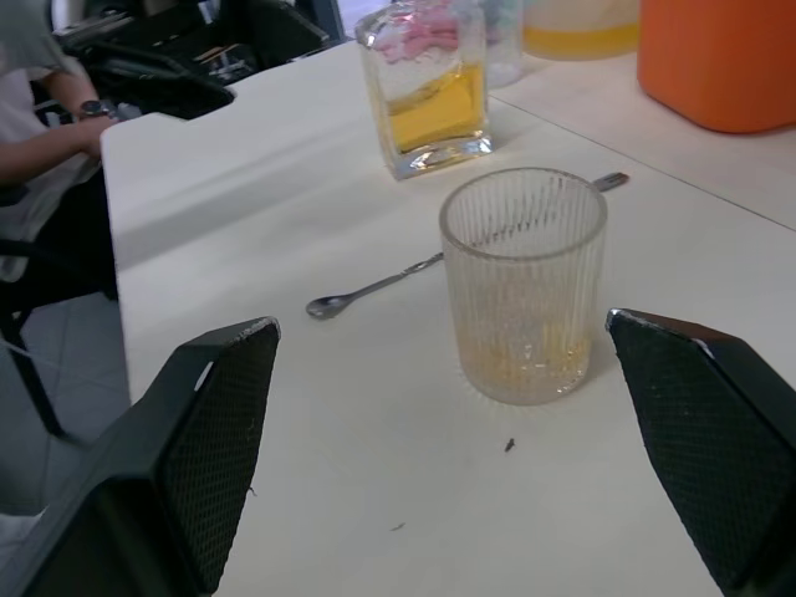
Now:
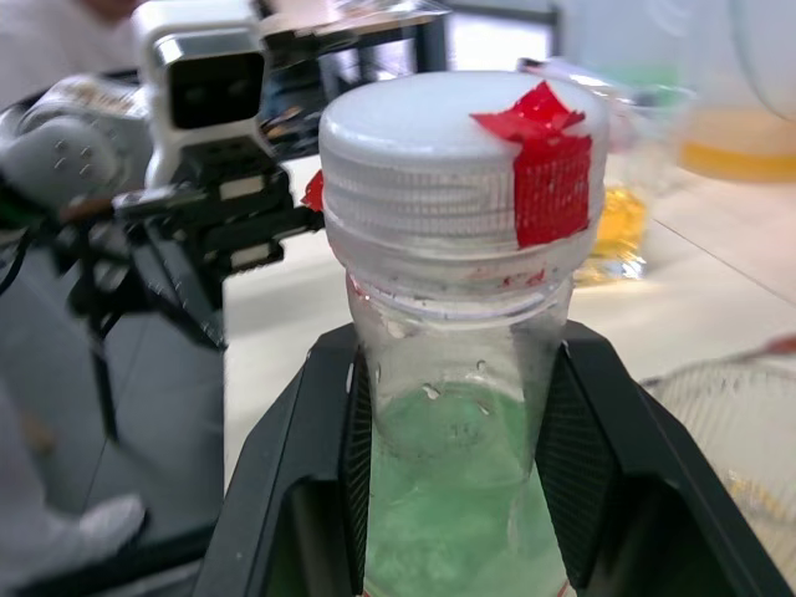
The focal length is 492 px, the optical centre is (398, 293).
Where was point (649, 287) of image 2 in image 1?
[501, 158]
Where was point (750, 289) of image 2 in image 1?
[582, 144]
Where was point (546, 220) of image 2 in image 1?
moved
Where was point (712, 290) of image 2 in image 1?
[551, 151]
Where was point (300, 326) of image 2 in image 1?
[188, 247]
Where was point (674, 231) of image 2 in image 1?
[523, 110]
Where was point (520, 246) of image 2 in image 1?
out of view
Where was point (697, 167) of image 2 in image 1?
[543, 51]
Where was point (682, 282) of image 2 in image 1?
[527, 149]
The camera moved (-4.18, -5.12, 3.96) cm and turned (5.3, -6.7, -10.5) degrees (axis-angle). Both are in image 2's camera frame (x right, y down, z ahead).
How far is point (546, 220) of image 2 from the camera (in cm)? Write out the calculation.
Match in image 1: it moved, so can't triangulate
Estimated depth ≈ 5.8 cm
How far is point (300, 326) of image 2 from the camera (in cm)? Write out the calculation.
Match in image 1: (188, 247)
Lens distortion: small
With the camera's turn undone = (188, 247) rotated by (-5.3, 6.7, 10.5) degrees = (261, 263)
Disparity in y = 263 − 326 = -63 px
Pixels from centre = 263 − 293 = -30 px
Depth = (focal length × move down − pixels from centre × move ahead) / disparity = (492 × (-5.12) − (-30) × 3.96) / (-63) = (-2519.04 − (-118.8)) / (-63) = -2400.24 / (-63) = 38.1 cm
